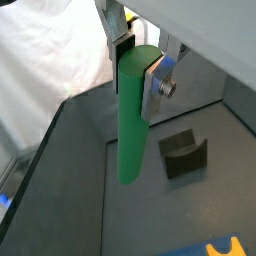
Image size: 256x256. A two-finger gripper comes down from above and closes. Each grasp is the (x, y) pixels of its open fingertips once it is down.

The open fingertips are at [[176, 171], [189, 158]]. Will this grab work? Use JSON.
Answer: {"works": false, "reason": "slips"}

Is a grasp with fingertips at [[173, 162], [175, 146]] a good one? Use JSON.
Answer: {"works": false, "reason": "finger_hits_object"}

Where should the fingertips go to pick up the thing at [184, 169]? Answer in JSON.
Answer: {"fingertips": [[186, 151], [208, 160]]}

